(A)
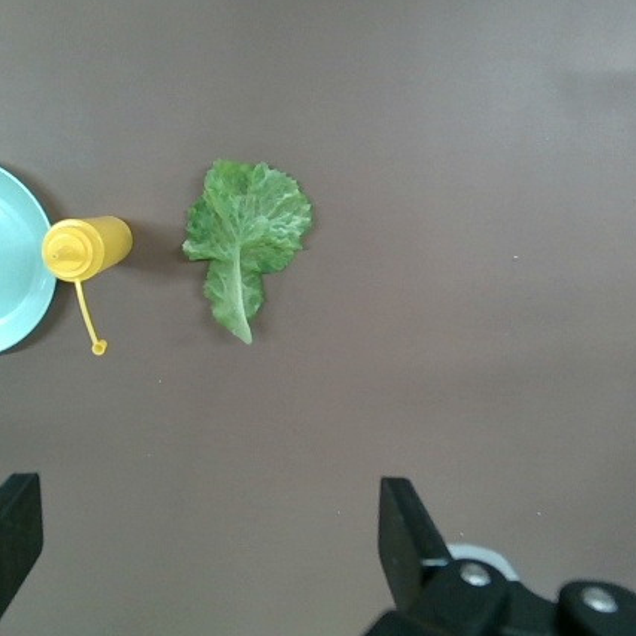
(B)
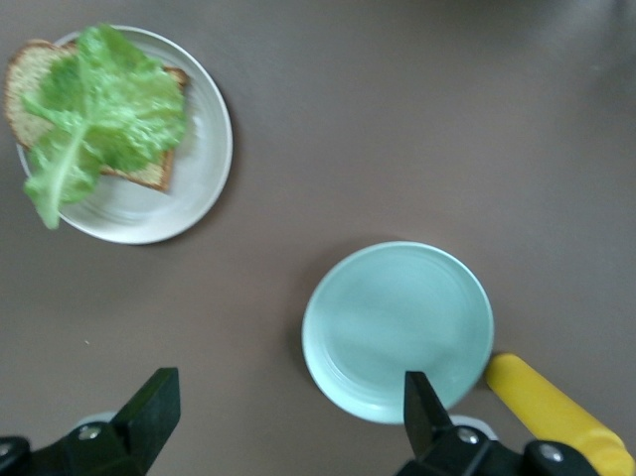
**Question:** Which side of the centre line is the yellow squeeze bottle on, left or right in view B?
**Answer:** Right

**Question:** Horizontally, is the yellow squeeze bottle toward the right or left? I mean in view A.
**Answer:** Left

